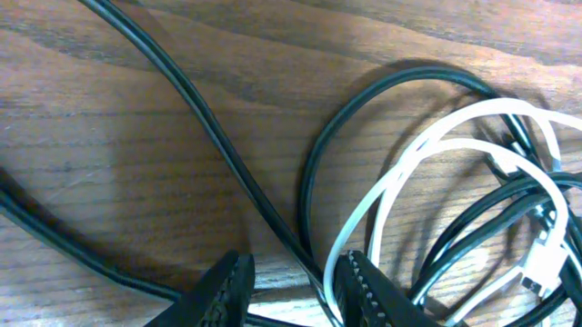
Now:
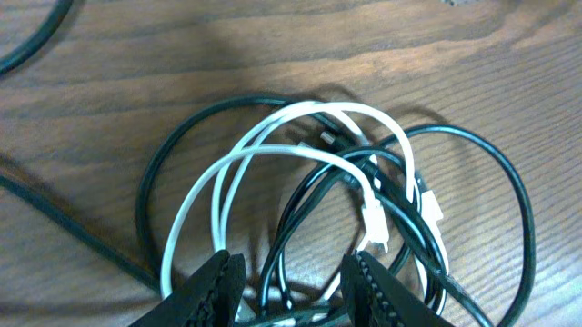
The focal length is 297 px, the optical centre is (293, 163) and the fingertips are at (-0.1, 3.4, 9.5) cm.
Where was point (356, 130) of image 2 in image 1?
[553, 150]
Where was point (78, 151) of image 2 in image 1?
[248, 82]
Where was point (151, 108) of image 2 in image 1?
[340, 55]
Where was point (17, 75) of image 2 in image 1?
out of view
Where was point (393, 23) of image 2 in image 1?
out of view
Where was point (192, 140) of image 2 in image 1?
[371, 108]
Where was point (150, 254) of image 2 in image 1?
[303, 229]
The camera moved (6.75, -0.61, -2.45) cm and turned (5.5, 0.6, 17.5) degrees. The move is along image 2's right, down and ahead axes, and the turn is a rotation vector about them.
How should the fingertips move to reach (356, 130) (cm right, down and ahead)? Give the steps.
Match in image 1: (553, 150)
Lens distortion: small
With the camera's turn undone = (553, 150) rotated by (-5.5, -0.6, -17.5) degrees = (533, 103)
Disparity in x = 533 − 356 = 177 px
Pixels from centre = 533 − 293 = 240 px
Depth = (focal length × move right − pixels from centre × move ahead) / disparity = (297 × 6.75 − 240 × (-2.45)) / 177 = (2004.75 − (-588)) / 177 = 2592.75 / 177 = 14.6 cm
Right of the camera = (x − centre x) × depth / focal length = (356 − 293) × 14.6 / 297 = 3.1 cm
Down from the camera = (y − centre y) × depth / focal length = (130 − 163) × 14.6 / 297 = -1.6 cm
From the fingertips = (right, down, depth) − fingertips = (3.1, -1.6, 14.6) − (-0.1, 3.4, 9.5) = (3.2, -5.0, 5.1) cm
Between the fingers? no
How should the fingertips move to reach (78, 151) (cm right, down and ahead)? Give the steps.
Match in image 1: (248, 82)
Lens distortion: small
With the camera's turn undone = (248, 82) rotated by (-5.5, -0.6, -17.5) degrees = (228, 129)
Disparity in x = 228 − 78 = 150 px
Pixels from centre = 228 − 293 = -65 px
Depth = (focal length × move right − pixels from centre × move ahead) / disparity = (297 × 6.75 − (-65) × (-2.45)) / 150 = (2004.75 − 159.25) / 150 = 1845.5 / 150 = 12.3 cm
Right of the camera = (x − centre x) × depth / focal length = (78 − 293) × 12.3 / 297 = -8.9 cm
Down from the camera = (y − centre y) × depth / focal length = (151 − 163) × 12.3 / 297 = -0.5 cm
From the fingertips = (right, down, depth) − fingertips = (-8.9, -0.5, 12.3) − (-0.1, 3.4, 9.5) = (-8.8, -3.9, 2.8) cm
Between the fingers? no
